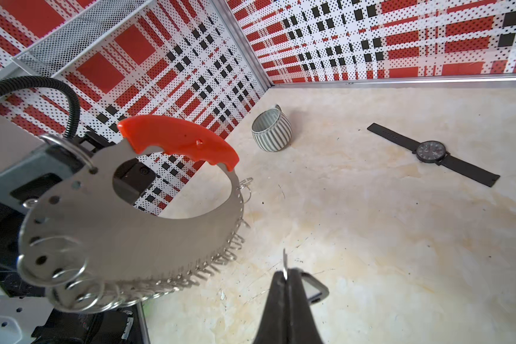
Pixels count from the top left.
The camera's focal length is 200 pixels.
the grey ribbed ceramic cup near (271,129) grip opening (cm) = 9.6
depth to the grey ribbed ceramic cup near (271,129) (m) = 0.477
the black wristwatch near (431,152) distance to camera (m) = 0.324
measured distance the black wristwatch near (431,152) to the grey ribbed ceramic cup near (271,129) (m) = 0.319
